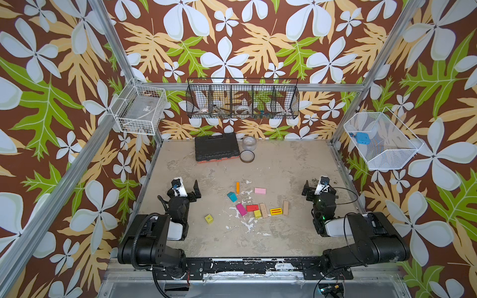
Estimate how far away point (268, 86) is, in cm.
92.9
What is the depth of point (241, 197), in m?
0.966
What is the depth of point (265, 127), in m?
1.182
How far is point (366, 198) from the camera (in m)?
0.975
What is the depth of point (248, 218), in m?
0.896
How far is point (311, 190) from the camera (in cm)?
82.0
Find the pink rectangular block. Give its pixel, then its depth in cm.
(258, 191), 97.7 cm
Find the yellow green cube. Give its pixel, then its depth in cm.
(208, 218), 86.9 cm
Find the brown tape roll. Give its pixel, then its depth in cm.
(247, 156), 114.5 cm
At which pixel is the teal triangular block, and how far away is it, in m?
(233, 197), 0.947 m
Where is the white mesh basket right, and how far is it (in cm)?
(392, 145), 78.8 cm
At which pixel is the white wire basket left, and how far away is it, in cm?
(139, 109), 87.2 cm
